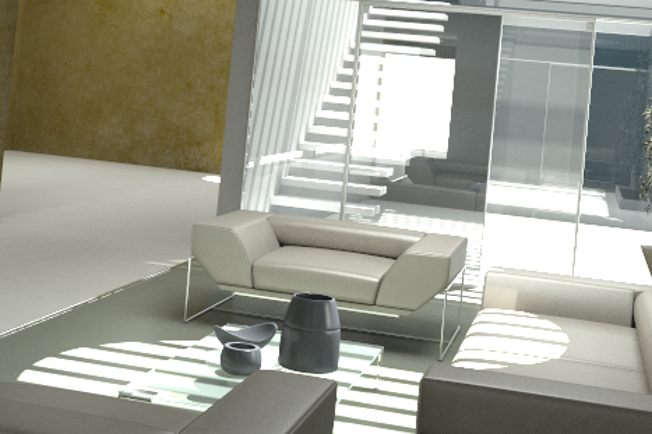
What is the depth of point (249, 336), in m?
5.54
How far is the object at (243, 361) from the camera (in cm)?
520.8
